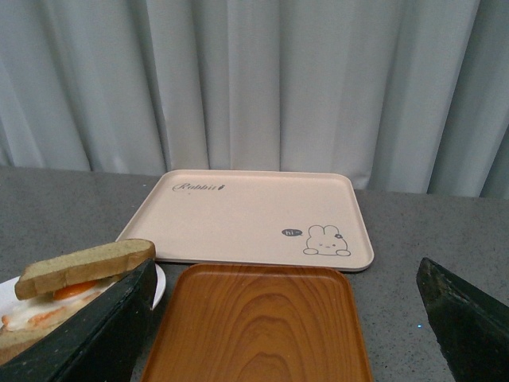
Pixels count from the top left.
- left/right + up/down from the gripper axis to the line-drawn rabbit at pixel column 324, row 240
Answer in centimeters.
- right by 9.8 cm / down by 23.5 cm
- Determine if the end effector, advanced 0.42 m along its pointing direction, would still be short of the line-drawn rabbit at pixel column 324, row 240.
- no
